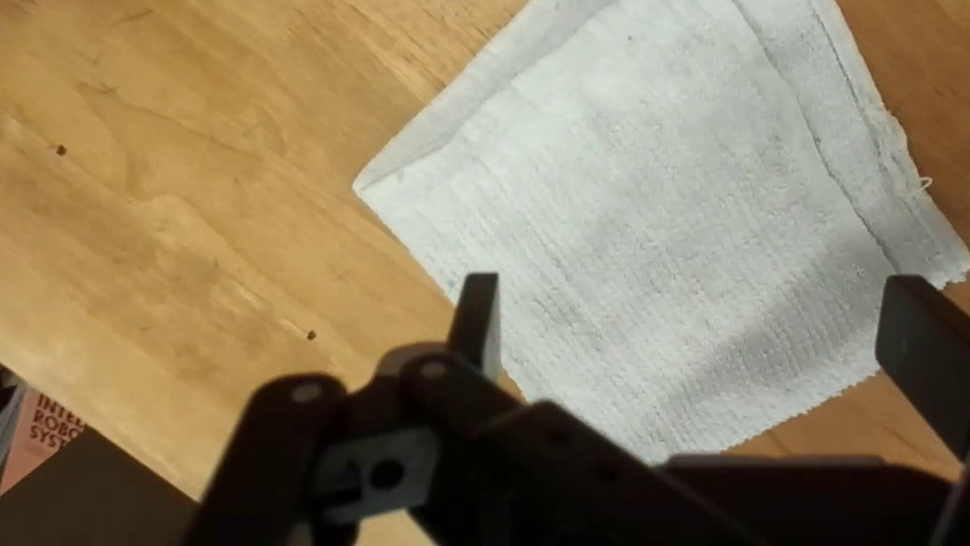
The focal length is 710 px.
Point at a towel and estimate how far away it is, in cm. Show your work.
Pixel: (656, 164)
Edge pixels: (530, 4), (846, 385)
Size in pixels = sqrt((846 - 530)**2 + (385 - 4)**2) = 495 px
Actual size ~ 21.3 cm
Depth = focal length * actual size / size in pixels = 710 * 21.3 / 495 = 30.6 cm
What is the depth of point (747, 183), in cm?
29.1
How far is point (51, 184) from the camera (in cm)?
38.0
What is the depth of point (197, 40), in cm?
33.8
